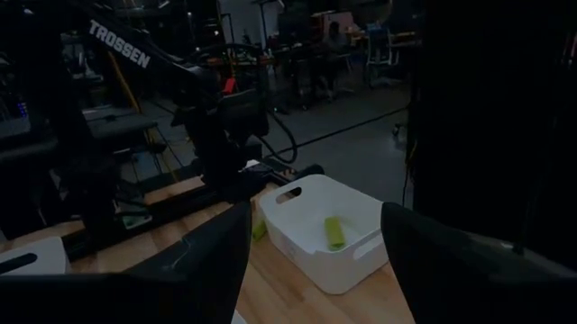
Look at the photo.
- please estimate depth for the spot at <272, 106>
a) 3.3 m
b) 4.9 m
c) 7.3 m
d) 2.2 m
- b
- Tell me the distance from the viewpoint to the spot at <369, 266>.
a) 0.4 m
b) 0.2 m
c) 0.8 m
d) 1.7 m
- a
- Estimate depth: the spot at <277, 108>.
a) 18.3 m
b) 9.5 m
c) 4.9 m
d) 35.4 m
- c
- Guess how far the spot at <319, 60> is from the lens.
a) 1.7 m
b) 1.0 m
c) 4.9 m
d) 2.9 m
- c
